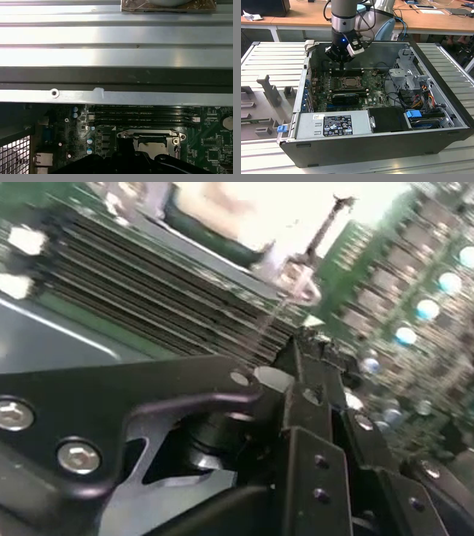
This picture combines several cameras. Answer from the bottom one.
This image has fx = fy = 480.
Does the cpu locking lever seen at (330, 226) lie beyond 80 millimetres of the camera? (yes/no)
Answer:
Yes.
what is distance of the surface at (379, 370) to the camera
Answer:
The camera is 22.1 centimetres from the surface at (379, 370).
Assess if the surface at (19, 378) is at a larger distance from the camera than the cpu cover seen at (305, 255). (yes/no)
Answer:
No.
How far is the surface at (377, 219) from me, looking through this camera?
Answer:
It's 18.7 centimetres away.
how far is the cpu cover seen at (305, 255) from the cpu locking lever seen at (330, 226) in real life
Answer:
I get 1.5 centimetres.
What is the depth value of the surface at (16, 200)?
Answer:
About 19.5 centimetres.
